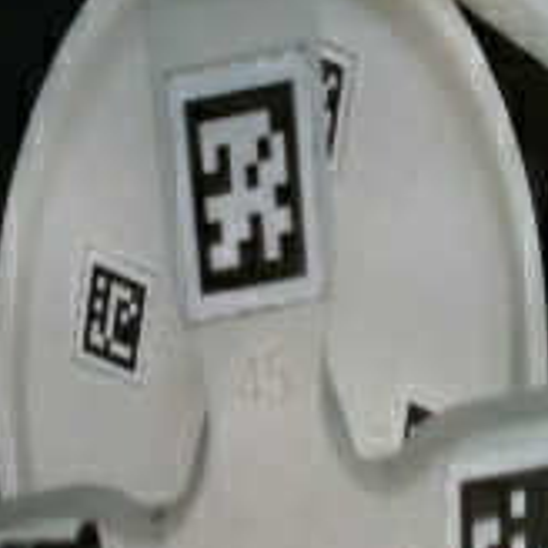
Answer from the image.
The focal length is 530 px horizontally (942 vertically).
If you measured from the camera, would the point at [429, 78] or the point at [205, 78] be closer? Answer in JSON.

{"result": "point at [205, 78]"}

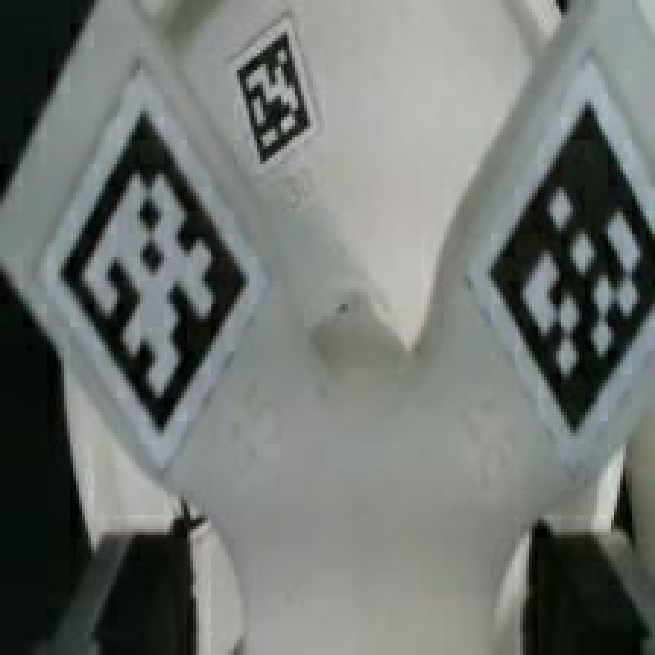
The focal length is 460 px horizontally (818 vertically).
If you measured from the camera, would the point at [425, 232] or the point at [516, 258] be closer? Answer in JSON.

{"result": "point at [516, 258]"}

